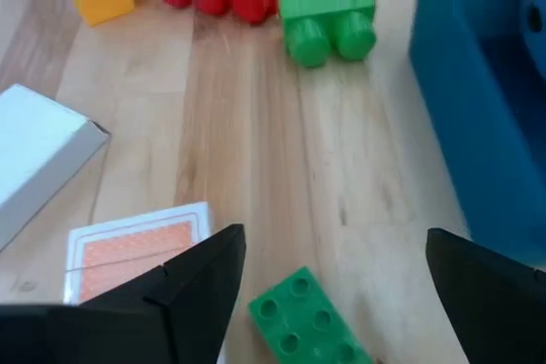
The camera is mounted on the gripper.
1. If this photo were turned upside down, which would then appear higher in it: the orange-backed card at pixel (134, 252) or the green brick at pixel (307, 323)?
the green brick
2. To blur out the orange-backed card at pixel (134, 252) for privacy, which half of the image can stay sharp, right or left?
right
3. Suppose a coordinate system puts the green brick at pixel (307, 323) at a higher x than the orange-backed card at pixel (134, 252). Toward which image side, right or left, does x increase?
right
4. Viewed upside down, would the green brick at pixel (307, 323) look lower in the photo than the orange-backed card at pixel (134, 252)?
no
